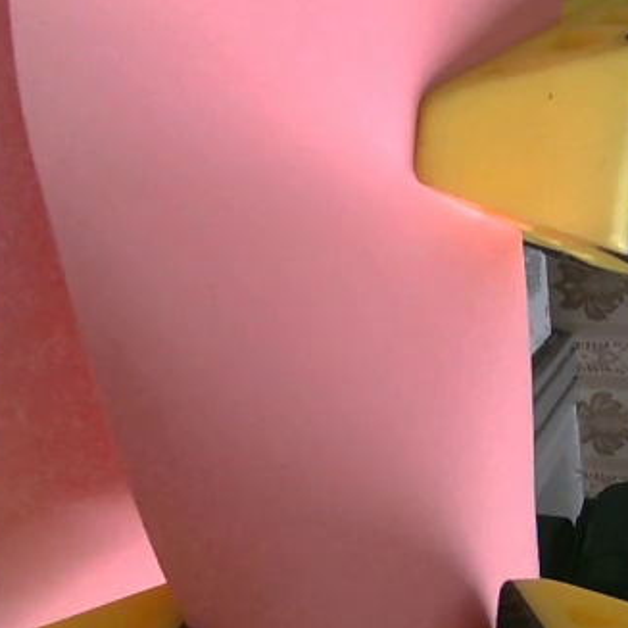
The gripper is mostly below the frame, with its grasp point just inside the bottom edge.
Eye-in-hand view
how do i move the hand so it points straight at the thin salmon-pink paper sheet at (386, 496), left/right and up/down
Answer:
0.3 centimeters to the right, 1.3 centimeters up
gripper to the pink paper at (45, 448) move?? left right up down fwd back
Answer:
4.3 centimeters to the left, 1.4 centimeters up, 1.5 centimeters forward
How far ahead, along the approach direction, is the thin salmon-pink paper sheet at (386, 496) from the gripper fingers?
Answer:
0.7 centimeters
